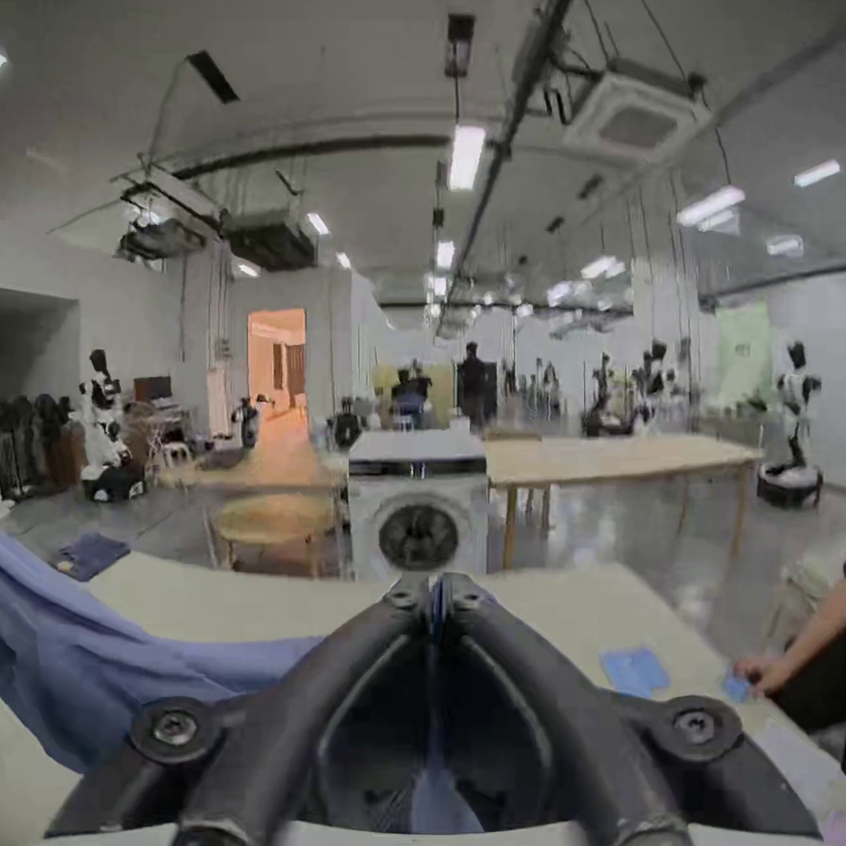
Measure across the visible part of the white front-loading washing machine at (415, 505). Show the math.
True span ≈ 58.1 cm
Opposite edges: (349, 507), (488, 504)
Span in pixels = √((488 − 349)² + (507 − 504)²) = 139 px
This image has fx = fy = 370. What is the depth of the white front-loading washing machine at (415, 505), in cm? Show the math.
Depth = focal length × true span / span in pixels = 370 × 58.1 / 139 = 154.7 cm
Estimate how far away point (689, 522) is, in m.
2.524
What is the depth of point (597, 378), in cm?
649.4
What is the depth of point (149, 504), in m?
2.933
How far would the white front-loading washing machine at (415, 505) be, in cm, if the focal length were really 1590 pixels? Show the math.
Depth = focal length × true span / span in pixels = 1590 × 58.1 / 139 = 664.6 cm
